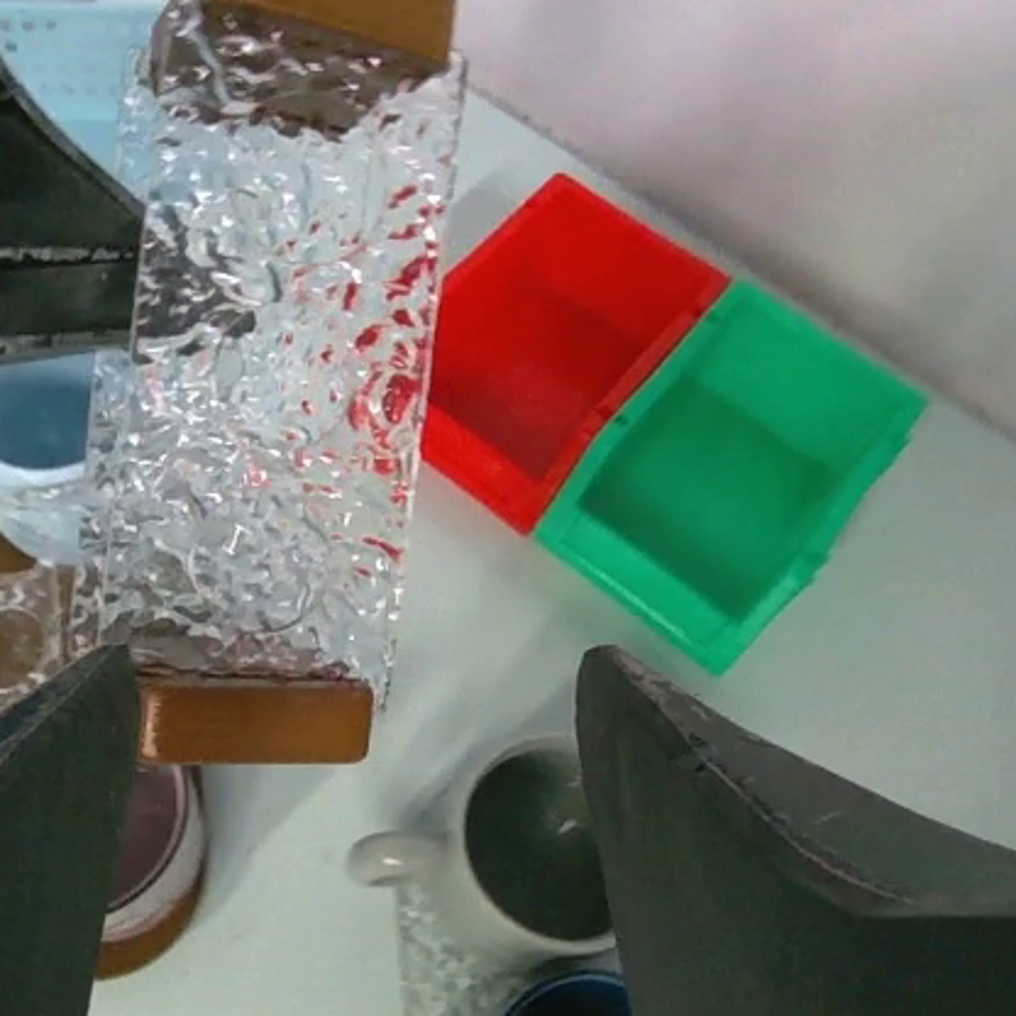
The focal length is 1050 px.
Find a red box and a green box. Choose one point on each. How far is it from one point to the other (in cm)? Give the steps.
Red box: pixel (575, 299), depth ~ 65.3 cm
Green box: pixel (726, 475), depth ~ 60.4 cm
Difference across the image ~ 13.6 cm
Depth difference = 65.3 - 60.4 = 4.9 cm
Distance = sqrt(difference across the image**2 + depth difference**2) = sqrt(13.6**2 + 4.9**2) = 14.5 cm
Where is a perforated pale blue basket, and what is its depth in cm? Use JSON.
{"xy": [64, 42], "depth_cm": 67.3}
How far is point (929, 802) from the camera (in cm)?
52.6
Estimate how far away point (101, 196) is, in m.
0.27
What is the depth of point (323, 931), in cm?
49.1
